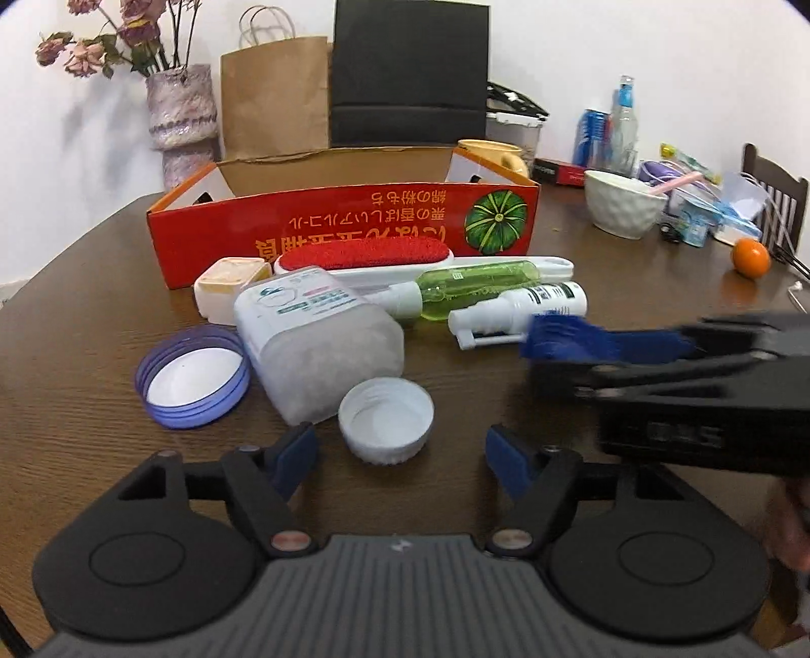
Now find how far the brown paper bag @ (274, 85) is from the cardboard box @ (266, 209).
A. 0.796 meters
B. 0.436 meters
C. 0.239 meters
B.
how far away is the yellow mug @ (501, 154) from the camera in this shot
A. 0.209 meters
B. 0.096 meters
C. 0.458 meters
C.
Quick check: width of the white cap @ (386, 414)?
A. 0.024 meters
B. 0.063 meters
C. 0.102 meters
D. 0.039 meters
D.
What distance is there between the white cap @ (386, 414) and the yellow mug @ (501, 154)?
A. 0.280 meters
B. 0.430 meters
B.
